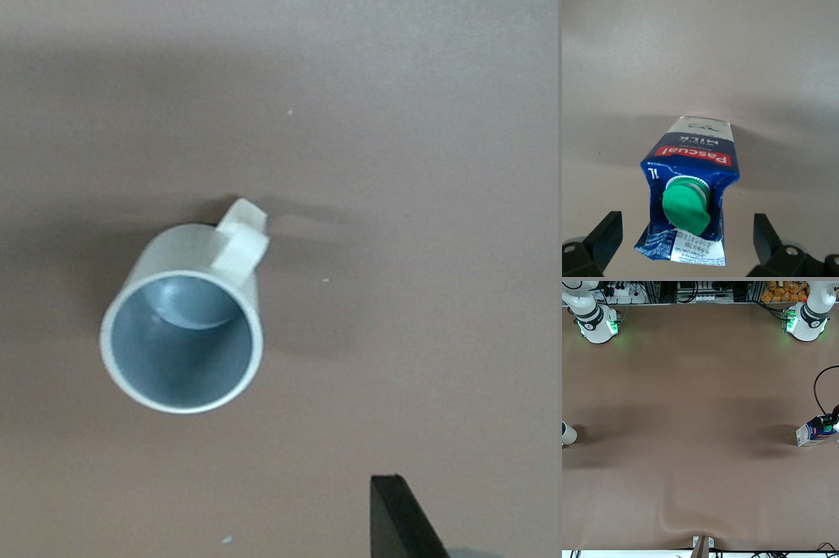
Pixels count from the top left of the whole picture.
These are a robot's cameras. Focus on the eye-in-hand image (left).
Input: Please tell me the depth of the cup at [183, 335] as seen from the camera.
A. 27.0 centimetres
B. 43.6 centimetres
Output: B.
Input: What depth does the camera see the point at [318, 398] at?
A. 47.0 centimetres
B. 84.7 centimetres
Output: A.
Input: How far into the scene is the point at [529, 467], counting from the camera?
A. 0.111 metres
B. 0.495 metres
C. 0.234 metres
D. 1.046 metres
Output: B.
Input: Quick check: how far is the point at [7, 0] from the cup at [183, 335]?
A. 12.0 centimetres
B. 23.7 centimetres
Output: B.
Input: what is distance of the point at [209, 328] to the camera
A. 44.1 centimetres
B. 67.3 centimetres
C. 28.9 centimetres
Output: A.
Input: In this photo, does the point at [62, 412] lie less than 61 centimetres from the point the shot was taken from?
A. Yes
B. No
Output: A.
